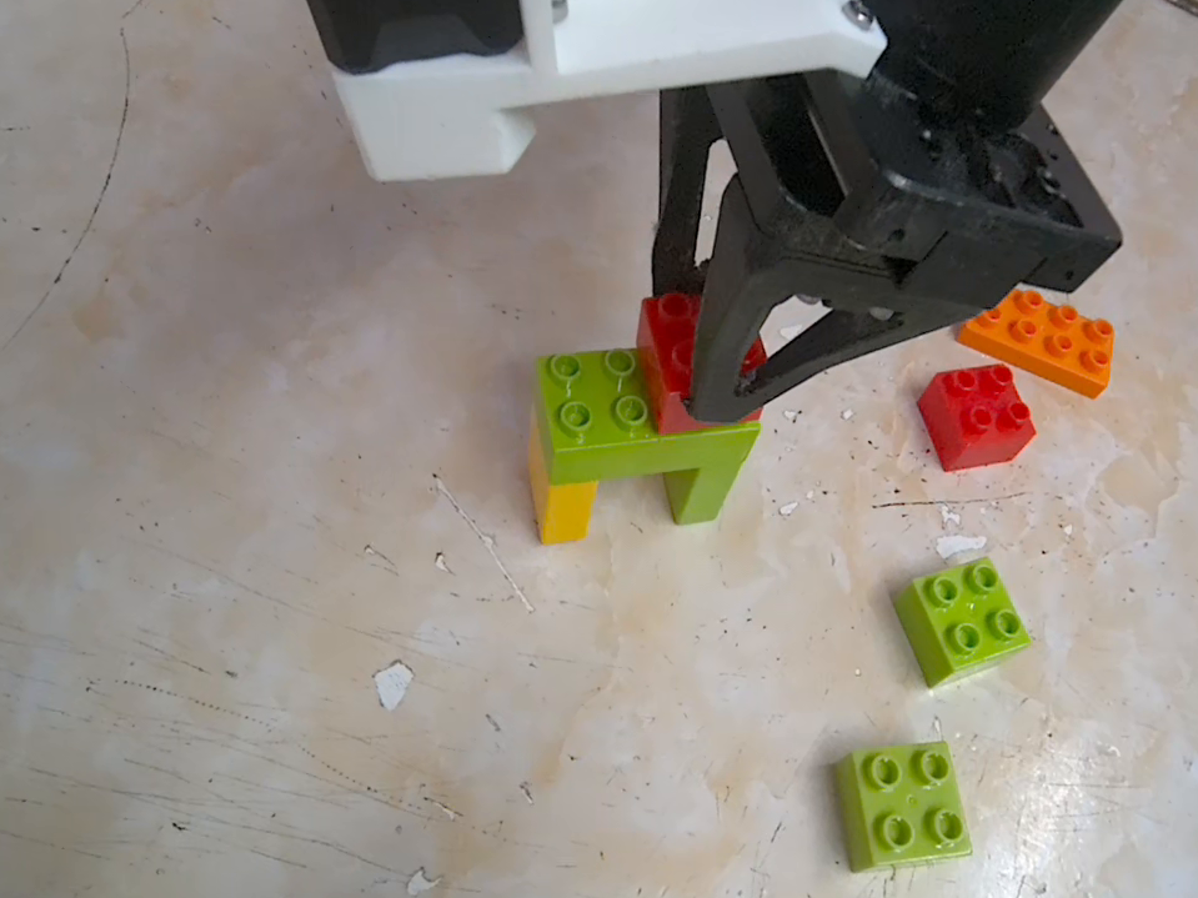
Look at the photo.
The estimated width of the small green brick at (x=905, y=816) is 3.6 centimeters.
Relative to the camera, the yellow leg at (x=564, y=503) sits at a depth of 26.5 centimeters.
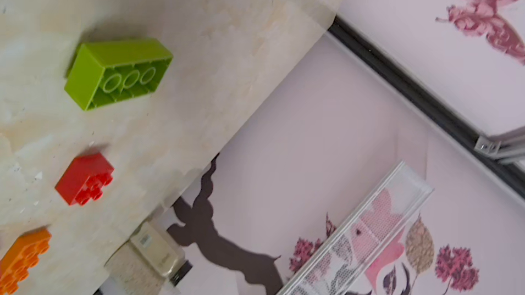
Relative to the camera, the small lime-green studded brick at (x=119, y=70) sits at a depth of 22.1 centimeters.
